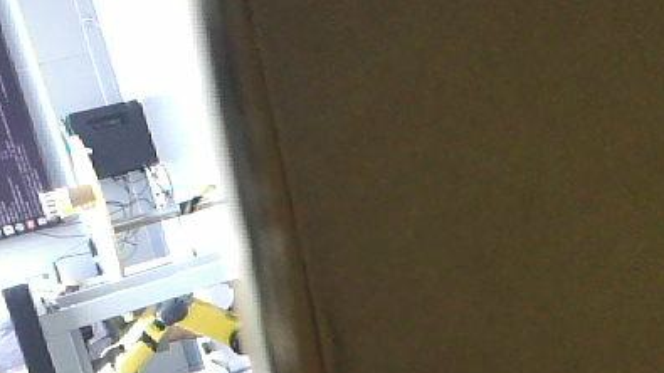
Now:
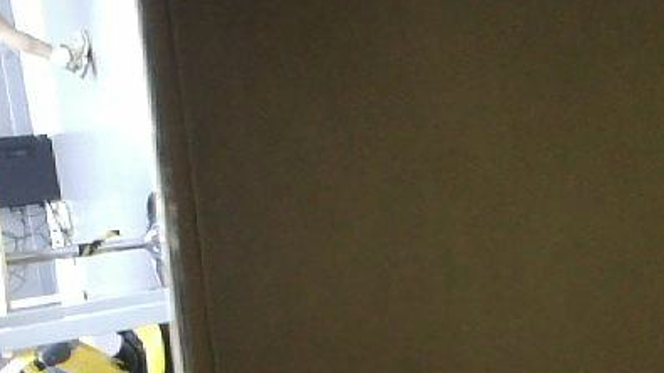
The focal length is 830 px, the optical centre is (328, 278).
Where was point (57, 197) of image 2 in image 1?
[155, 160]
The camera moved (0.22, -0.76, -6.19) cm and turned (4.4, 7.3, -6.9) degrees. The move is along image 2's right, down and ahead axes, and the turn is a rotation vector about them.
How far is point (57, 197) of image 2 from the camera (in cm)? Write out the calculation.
In image 1: (155, 160)
Lens distortion: small
With the camera's turn undone = (155, 160) rotated by (-4.4, -7.3, 6.9) degrees = (56, 195)
Disparity in y = 195 - 197 = -2 px, too small to triangulate
Depth ≈ 506.1 cm
